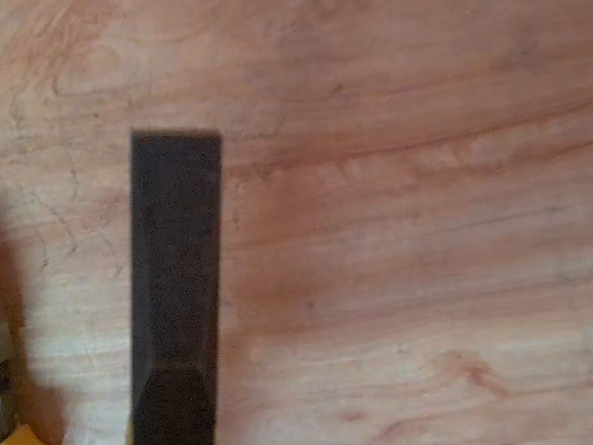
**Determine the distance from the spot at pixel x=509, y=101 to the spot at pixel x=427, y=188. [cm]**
Somewhere around 3.1 centimeters.

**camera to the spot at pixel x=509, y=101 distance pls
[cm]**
About 14.6 centimeters.

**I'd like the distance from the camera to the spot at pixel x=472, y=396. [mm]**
Approximately 143 millimeters.

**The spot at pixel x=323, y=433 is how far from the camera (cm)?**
Estimated at 13.6 centimeters.

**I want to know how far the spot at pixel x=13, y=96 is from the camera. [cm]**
It's 12.6 centimeters away.

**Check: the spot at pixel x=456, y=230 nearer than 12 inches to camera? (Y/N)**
Y

